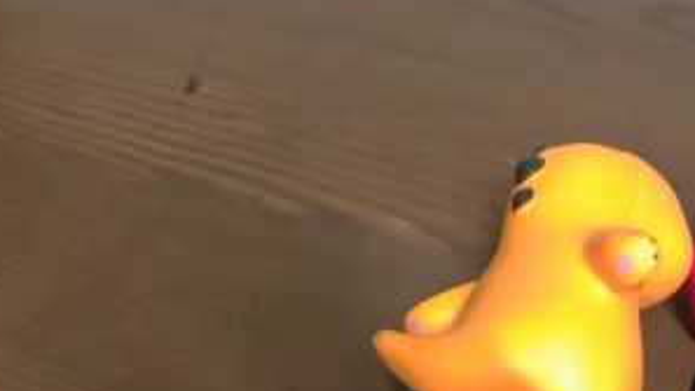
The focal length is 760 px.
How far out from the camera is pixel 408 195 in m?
0.35

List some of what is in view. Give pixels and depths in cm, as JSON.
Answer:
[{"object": "orange dinosaur", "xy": [562, 331], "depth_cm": 22.1}]

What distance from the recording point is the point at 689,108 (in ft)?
1.38

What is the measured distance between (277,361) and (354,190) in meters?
0.10

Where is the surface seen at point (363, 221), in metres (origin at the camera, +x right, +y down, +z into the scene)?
(0.007, 0.011, 0.338)

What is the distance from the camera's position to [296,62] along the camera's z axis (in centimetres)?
42.6

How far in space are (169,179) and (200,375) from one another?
10.7cm

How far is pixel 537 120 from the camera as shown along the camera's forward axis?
15.82 inches

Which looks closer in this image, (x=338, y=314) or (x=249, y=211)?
(x=338, y=314)

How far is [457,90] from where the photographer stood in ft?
1.37

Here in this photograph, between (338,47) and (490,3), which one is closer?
(338,47)

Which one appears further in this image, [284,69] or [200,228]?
[284,69]

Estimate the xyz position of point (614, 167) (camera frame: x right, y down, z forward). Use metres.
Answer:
(0.096, -0.011, 0.281)

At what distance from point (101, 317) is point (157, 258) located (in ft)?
0.12

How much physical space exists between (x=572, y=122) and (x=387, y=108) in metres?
0.10

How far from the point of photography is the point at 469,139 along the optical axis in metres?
0.39

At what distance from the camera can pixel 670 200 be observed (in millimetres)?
284

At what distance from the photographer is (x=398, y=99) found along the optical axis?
1.337ft
